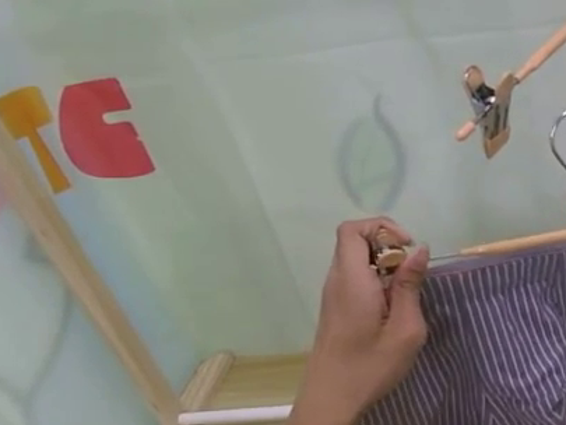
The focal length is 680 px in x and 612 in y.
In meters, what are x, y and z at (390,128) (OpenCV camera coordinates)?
(0.092, -0.082, 0.597)

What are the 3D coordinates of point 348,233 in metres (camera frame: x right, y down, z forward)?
(0.038, 0.013, 0.407)

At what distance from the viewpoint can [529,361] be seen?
44.3 cm

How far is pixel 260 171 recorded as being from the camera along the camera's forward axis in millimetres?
648

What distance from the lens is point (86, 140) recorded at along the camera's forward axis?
675mm

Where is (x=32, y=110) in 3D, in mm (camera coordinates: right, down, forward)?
(-196, -91, 643)

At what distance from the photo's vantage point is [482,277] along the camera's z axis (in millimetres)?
432

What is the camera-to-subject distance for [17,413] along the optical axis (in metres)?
0.563

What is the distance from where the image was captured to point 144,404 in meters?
0.676

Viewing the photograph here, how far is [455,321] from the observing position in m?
0.442

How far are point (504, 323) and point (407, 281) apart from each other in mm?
92

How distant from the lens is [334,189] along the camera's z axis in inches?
25.01

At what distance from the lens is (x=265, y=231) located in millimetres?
678
